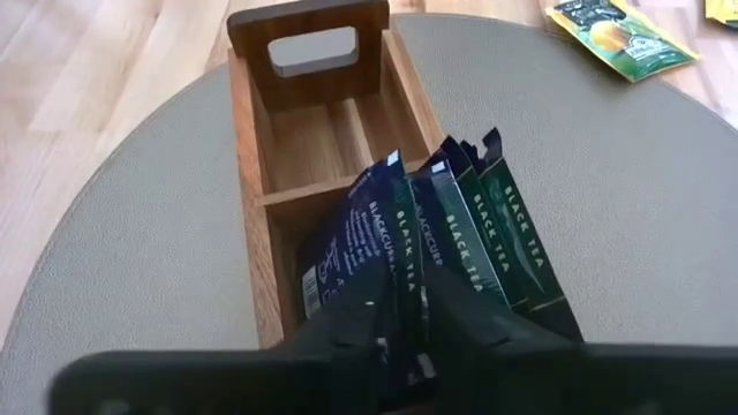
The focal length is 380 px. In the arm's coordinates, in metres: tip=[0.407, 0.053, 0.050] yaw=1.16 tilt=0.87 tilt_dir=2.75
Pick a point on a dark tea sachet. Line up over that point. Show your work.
Dark tea sachet: pixel (367, 247)
Going straight down, the gripper lands at: (402, 273)
Gap right in the image ≈ -0.010 m
Gap up in the image ≈ 0.005 m
Image right, in the arm's axes = (cos(yaw), sin(yaw)) = (cos(1.16), sin(1.16)) = (0.399, 0.917)
Image up, in the arm's axes = (-sin(yaw), cos(yaw)) = (-0.917, 0.399)
Move = gap right · image right + gap up · image up = -0.010 · (0.399, 0.917) + 0.005 · (-0.917, 0.399) = (-0.009, -0.007) m
New position = tip + move = (0.407, 0.053) + (-0.009, -0.007) = (0.398, 0.046) m
Length of the move = √((-0.009)² + (-0.007)²) = 0.011 m
Already lined up (within 0.02 m)? 0.011 < 0.02, so yes
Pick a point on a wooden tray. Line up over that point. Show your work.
Wooden tray: pixel (256, 156)
Going straight down, the gripper lands at: (402, 273)
Gap right in the image ≈ -0.052 m
Gap up in the image ≈ 0.048 m
Image right, in the arm's axes = (cos(yaw), sin(yaw)) = (cos(1.16), sin(1.16)) = (0.399, 0.917)
Image up, in the arm's axes = (-sin(yaw), cos(yaw)) = (-0.917, 0.399)
Move = gap right · image right + gap up · image up = -0.052 · (0.399, 0.917) + 0.048 · (-0.917, 0.399) = (-0.065, -0.029) m
New position = tip + move = (0.407, 0.053) + (-0.065, -0.029) = (0.342, 0.024) m
Length of the move = √((-0.065)² + (-0.029)²) = 0.071 m
Already lined up (within 0.02 m)? 0.071 ≥ 0.02, so no
